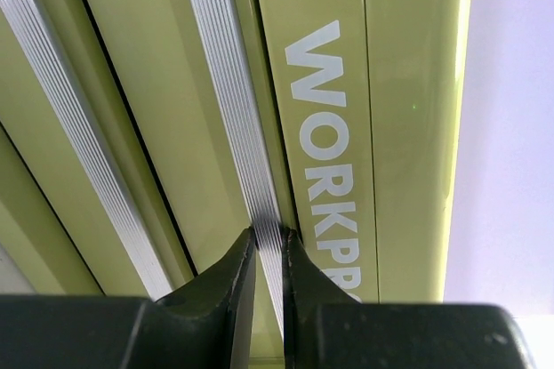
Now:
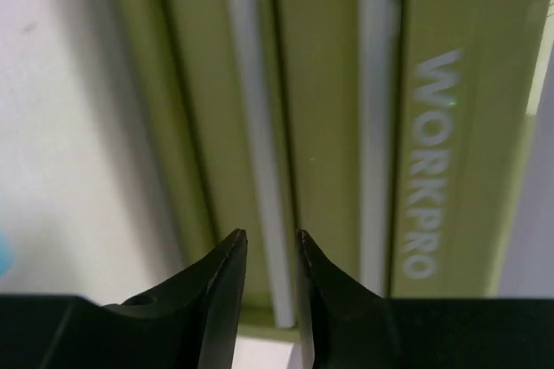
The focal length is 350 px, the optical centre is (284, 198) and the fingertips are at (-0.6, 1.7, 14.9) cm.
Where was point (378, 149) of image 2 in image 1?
[261, 171]
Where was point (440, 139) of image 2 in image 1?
[338, 150]
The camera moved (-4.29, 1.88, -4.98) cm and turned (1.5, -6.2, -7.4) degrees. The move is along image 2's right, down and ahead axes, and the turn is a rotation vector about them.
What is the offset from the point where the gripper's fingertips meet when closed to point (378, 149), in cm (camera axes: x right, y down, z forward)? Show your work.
Same point in image 1: (261, 171)
Lens distortion: small
With the camera's turn undone = (261, 171) rotated by (-1.5, 6.2, 7.4) degrees = (302, 180)
Disparity in x = 302 - 378 = -76 px
Pixels from centre = 302 - 284 = 18 px
Depth = (focal length × move right - pixels from centre × move ahead) / disparity = (350 × (-4.29) - 18 × (-4.98)) / (-76) = (-1501.5 - (-89.64)) / (-76) = -1411.86 / (-76) = 18.6 cm
Right of the camera = (x - centre x) × depth / focal length = (378 - 284) × 18.6 / 350 = 5.0 cm
Down from the camera = (y - centre y) × depth / focal length = (149 - 198) × 18.6 / 350 = -2.6 cm
Offset = (right, down, depth) - fingertips = (5.0, -2.6, 18.6) - (-0.6, 1.7, 14.9) = (5.6, -4.3, 3.7) cm
Between the fingers? no
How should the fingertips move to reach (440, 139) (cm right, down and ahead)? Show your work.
Same point in image 1: (338, 150)
Lens distortion: small
With the camera's turn undone = (338, 150) rotated by (-1.5, 6.2, 7.4) degrees = (383, 168)
Disparity in x = 383 - 440 = -57 px
Pixels from centre = 383 - 284 = 99 px
Depth = (focal length × move right - pixels from centre × move ahead) / disparity = (350 × (-4.29) - 99 × (-4.98)) / (-57) = (-1501.5 - (-493.02)) / (-57) = -1008.48 / (-57) = 17.7 cm
Right of the camera = (x - centre x) × depth / focal length = (440 - 284) × 17.7 / 350 = 7.9 cm
Down from the camera = (y - centre y) × depth / focal length = (139 - 198) × 17.7 / 350 = -3.0 cm
Offset = (right, down, depth) - fingertips = (7.9, -3.0, 17.7) - (-0.6, 1.7, 14.9) = (8.5, -4.7, 2.8) cm
Between the fingers? no
